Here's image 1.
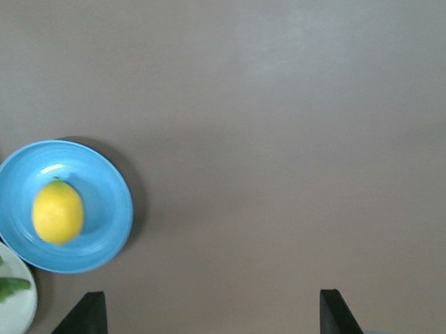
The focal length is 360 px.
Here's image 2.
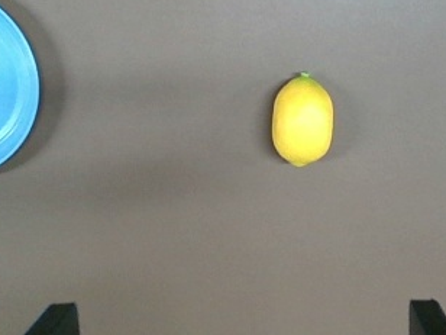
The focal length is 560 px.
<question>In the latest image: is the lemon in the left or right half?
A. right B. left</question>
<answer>A</answer>
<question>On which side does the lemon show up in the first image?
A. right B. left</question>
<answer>B</answer>
